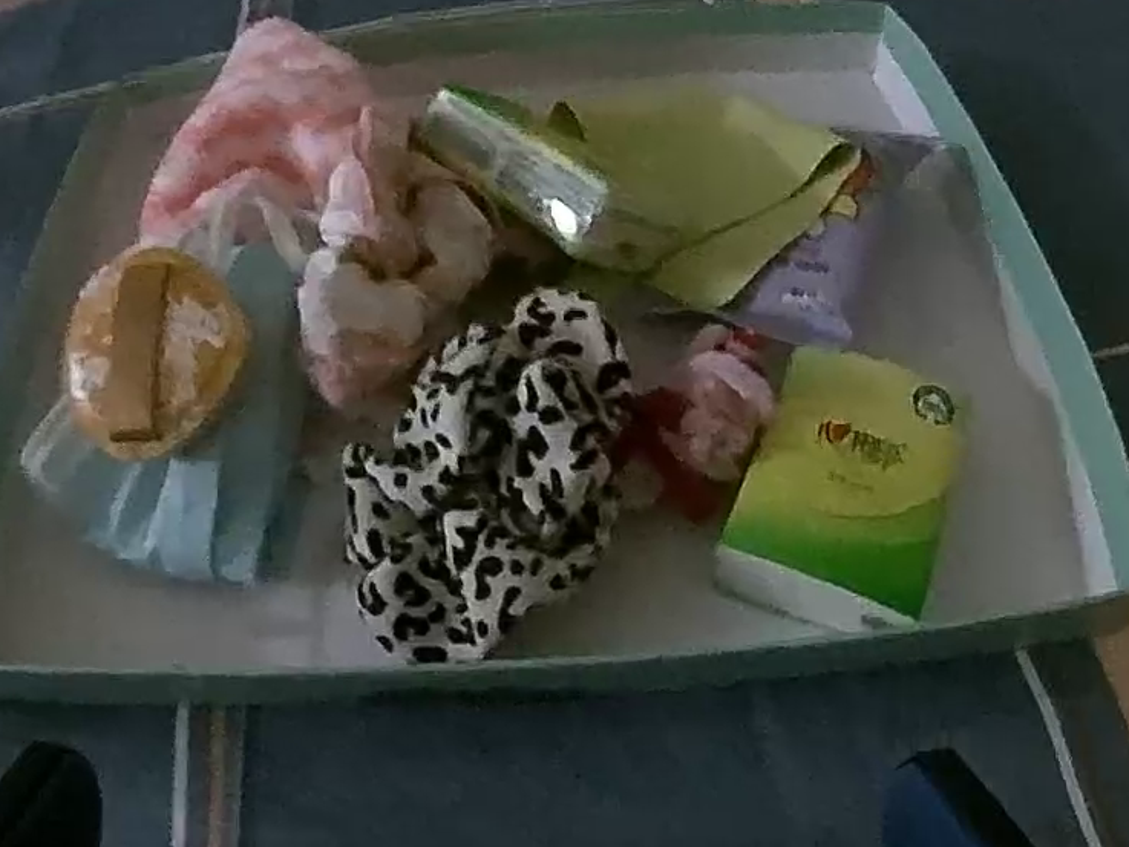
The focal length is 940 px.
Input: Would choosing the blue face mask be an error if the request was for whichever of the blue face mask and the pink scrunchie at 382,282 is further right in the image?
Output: Yes.
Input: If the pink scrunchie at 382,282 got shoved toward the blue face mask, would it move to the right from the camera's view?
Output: No.
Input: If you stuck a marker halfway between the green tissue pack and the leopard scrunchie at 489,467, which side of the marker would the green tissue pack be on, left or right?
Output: Right.
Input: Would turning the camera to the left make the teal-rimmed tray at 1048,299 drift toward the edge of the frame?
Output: Yes.
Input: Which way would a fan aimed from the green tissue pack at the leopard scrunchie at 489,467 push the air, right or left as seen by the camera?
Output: Left.
